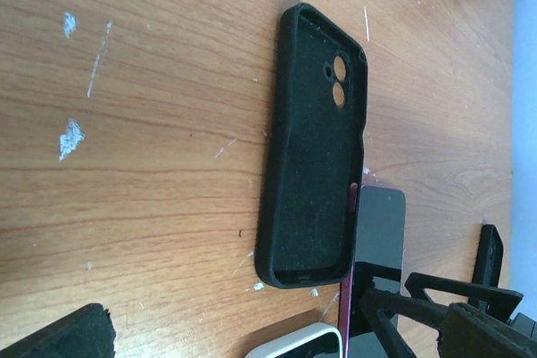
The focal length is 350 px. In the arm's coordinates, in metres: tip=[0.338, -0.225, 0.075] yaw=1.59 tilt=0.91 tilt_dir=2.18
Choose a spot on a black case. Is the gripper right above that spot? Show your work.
Black case: pixel (308, 210)
Spot straight below the gripper: (158, 287)
Gap right in the picture ≈ 0.087 m
Gap up in the picture ≈ 0.029 m
Picture right, in the arm's axes = (cos(yaw), sin(yaw)) = (cos(1.59), sin(1.59)) = (-0.019, 1.000)
Picture up, in the arm's axes = (-sin(yaw), cos(yaw)) = (-1.000, -0.019)
Move = gap right · picture right + gap up · picture up = 0.087 · (-0.019, 1.000) + 0.029 · (-1.000, -0.019) = (-0.031, 0.086) m
Target = tip + move = (0.338, -0.225) + (-0.031, 0.086) = (0.307, -0.139) m
Distance to move = √((-0.031)² + 0.086²) = 0.091 m
Lined up (within 0.02 m)? 0.091 ≥ 0.02, so no
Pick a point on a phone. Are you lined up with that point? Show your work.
Phone: pixel (379, 245)
Spot straight below the gripper: (158, 287)
Gap right in the picture ≈ 0.166 m
Gap up in the picture ≈ 0.003 m
Picture right, in the arm's axes = (cos(yaw), sin(yaw)) = (cos(1.59), sin(1.59)) = (-0.019, 1.000)
Picture up, in the arm's axes = (-sin(yaw), cos(yaw)) = (-1.000, -0.019)
Move = gap right · picture right + gap up · picture up = 0.166 · (-0.019, 1.000) + 0.003 · (-1.000, -0.019) = (-0.006, 0.166) m
Target = tip + move = (0.338, -0.225) + (-0.006, 0.166) = (0.332, -0.059) m
Distance to move = √((-0.006)² + 0.166²) = 0.166 m
Lined up (within 0.02 m)? 0.166 ≥ 0.02, so no
